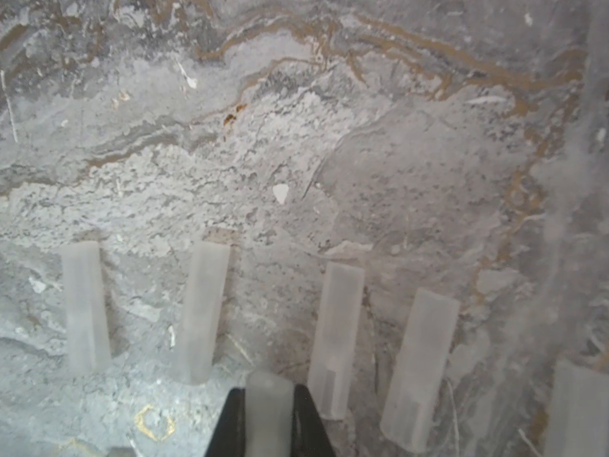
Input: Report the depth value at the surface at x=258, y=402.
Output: Close to 10.9 cm.
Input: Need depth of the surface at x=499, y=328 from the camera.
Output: Around 11.0 cm.
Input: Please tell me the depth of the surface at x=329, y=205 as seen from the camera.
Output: The depth is 11.1 cm.
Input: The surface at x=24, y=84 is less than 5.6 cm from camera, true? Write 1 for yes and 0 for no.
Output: 0
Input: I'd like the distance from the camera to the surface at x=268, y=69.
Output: It's 11.1 cm away.
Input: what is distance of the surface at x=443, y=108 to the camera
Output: Approximately 10.9 cm.
